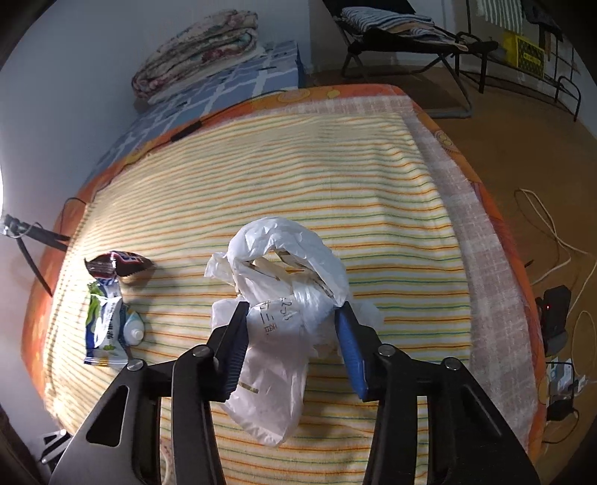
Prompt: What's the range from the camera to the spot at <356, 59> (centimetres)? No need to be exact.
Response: Looks like 74cm.

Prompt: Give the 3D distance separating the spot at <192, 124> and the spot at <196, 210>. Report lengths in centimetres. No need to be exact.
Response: Close to 28cm.

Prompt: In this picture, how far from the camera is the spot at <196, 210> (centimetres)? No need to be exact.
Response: Close to 22cm.

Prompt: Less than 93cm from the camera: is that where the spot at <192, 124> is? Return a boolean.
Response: True

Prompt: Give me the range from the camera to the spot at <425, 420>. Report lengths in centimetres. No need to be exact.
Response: It's about 9cm away.

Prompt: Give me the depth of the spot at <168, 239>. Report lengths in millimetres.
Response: 209mm from the camera.

